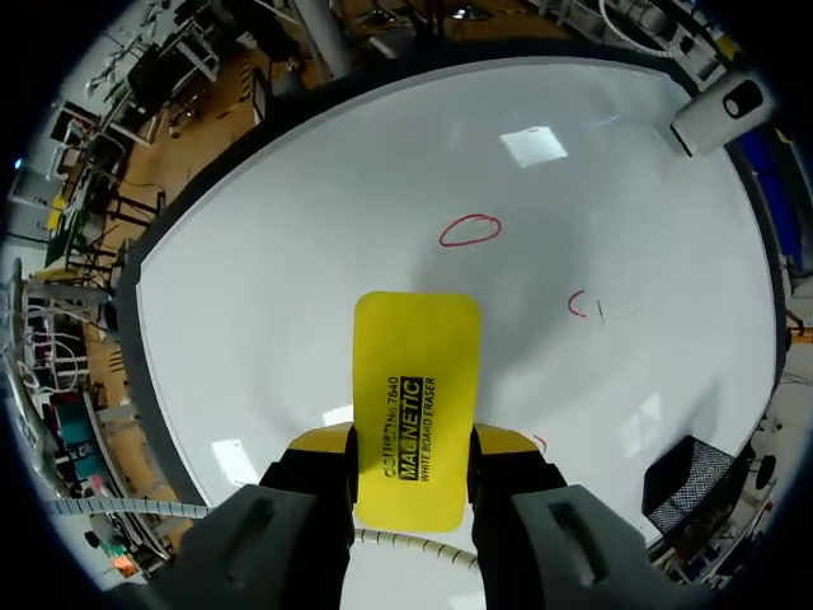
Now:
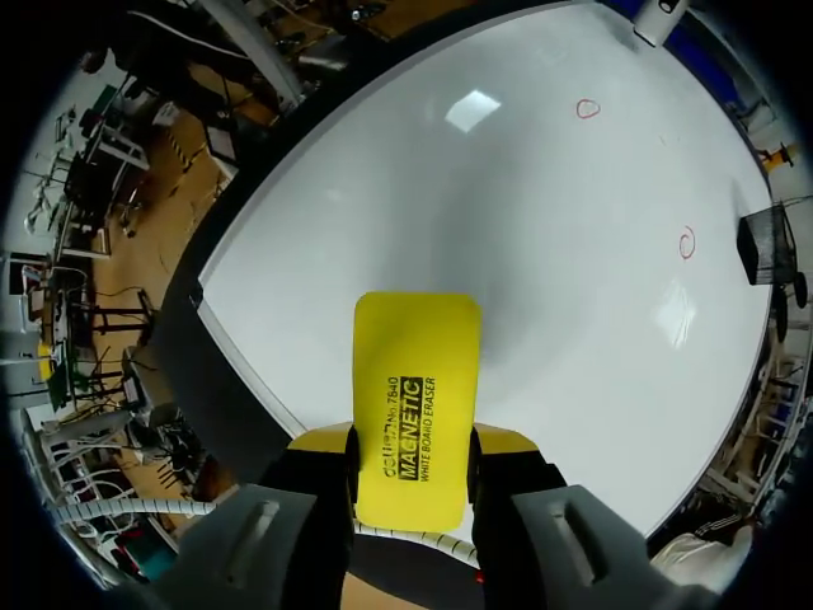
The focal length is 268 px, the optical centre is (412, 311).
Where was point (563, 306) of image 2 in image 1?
[290, 430]
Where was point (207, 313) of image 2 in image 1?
[139, 292]
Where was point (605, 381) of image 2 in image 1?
hidden
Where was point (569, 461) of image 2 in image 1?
hidden
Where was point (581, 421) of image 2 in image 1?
hidden
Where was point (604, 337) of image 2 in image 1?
hidden
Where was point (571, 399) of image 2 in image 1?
hidden
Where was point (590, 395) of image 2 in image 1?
hidden
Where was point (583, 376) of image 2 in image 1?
hidden
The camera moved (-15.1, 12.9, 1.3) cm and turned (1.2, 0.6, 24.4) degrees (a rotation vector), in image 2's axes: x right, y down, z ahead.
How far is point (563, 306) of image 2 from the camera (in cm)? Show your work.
Same point in image 1: (290, 430)
Lens distortion: too large to triangulate
Estimated depth ~ 16.1 cm
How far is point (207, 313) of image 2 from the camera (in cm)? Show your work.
Same point in image 1: (139, 292)
Lens distortion: too large to triangulate
Estimated depth ~ 19.4 cm
